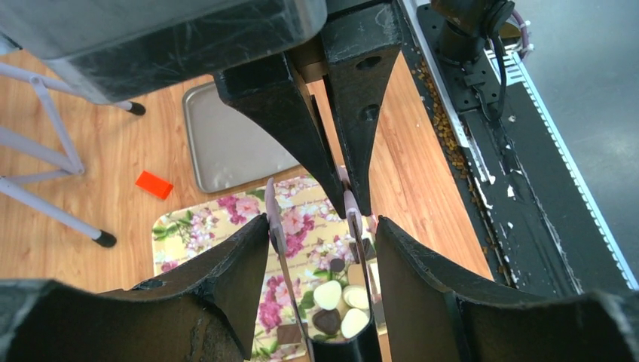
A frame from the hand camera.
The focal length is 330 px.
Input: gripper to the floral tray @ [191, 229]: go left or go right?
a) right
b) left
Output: b) left
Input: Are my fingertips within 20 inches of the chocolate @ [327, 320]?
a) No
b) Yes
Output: b) Yes
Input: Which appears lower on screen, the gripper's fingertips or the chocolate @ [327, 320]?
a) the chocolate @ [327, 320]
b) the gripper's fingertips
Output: a) the chocolate @ [327, 320]
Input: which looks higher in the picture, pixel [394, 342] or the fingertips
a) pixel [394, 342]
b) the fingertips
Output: b) the fingertips
